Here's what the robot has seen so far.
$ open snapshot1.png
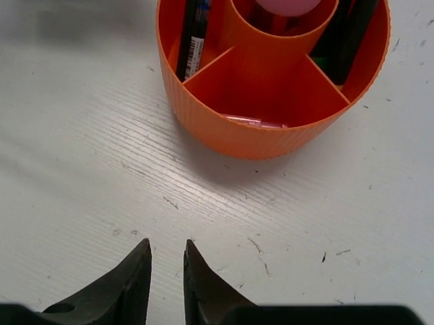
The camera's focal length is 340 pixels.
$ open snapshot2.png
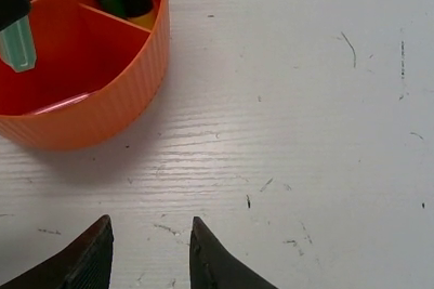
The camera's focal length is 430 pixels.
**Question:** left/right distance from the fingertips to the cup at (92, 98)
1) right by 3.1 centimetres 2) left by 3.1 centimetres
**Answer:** 2)

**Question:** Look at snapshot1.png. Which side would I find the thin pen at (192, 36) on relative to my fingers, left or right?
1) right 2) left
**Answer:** 1)

